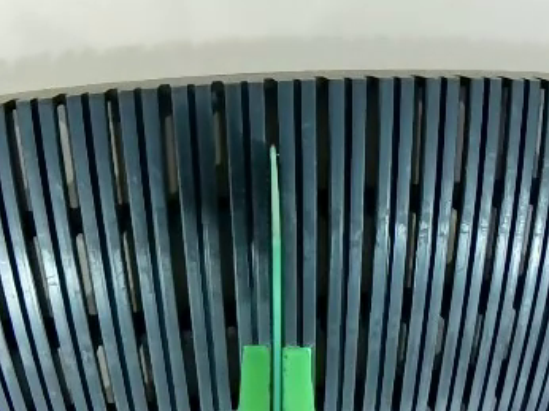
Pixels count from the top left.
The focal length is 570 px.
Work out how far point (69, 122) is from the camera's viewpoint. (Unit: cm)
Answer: 16cm
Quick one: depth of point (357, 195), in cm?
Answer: 18cm
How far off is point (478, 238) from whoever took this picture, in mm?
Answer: 194mm
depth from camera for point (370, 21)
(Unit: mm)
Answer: 184mm
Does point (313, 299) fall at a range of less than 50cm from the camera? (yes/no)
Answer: Yes
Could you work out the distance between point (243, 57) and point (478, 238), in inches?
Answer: 4in
